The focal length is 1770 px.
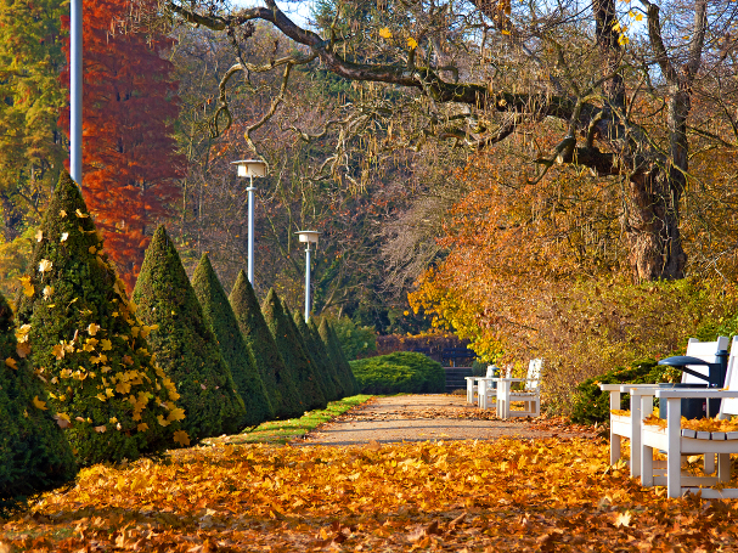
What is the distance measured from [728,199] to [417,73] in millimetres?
8210

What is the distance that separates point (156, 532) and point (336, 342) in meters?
39.3

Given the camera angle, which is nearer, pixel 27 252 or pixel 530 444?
pixel 530 444

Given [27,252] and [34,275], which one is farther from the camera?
[27,252]

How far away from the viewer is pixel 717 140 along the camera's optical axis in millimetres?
24118

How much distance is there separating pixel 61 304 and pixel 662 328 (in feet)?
37.3

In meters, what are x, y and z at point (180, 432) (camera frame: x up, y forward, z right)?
(-1.29, 14.71, -1.56)

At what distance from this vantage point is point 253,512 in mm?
10405

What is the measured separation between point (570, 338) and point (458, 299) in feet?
59.1

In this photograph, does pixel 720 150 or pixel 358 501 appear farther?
pixel 720 150

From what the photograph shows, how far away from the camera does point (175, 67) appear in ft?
208

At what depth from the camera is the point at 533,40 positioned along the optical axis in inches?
1075

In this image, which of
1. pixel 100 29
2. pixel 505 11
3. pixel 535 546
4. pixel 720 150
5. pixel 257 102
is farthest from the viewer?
pixel 257 102

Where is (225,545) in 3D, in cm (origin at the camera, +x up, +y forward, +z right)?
(-130, 861, -70)

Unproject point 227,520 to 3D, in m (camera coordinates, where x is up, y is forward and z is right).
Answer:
(-1.37, 9.94, -0.79)

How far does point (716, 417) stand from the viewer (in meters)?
13.3

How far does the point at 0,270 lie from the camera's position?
5420 centimetres

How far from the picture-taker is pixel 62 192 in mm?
14316

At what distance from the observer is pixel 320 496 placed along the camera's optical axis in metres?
11.4

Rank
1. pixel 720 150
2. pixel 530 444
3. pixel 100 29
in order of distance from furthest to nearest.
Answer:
pixel 100 29 > pixel 720 150 > pixel 530 444

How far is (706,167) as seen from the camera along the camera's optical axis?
103 ft

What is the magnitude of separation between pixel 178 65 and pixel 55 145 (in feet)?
35.8

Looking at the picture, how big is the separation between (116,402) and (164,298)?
4.15 m
